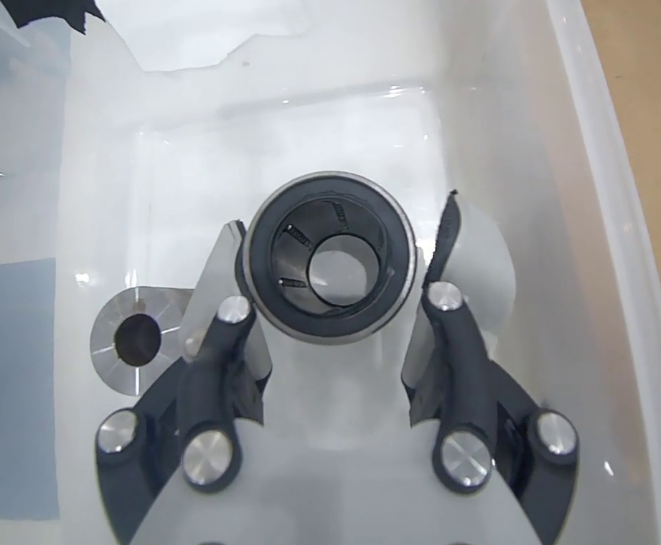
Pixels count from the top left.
Comparing how far the spot at pixel (31, 117) and the flat metal washer located at (137, 340) are from the camera, the farther is the spot at pixel (31, 117).
Looking at the spot at pixel (100, 415) and the spot at pixel (456, 478), the camera sits closer to the spot at pixel (456, 478).
Measured in 3D, the distance from the spot at pixel (153, 44) to the flat metal washer located at (137, 340) is 12.0 cm.
The spot at pixel (92, 413) is at a depth of 18.5 cm.
The spot at pixel (153, 44) sits 13.4 cm from the camera.
Measured point to point, the spot at pixel (31, 117) and the spot at pixel (92, 413) are 17.1 cm apart.
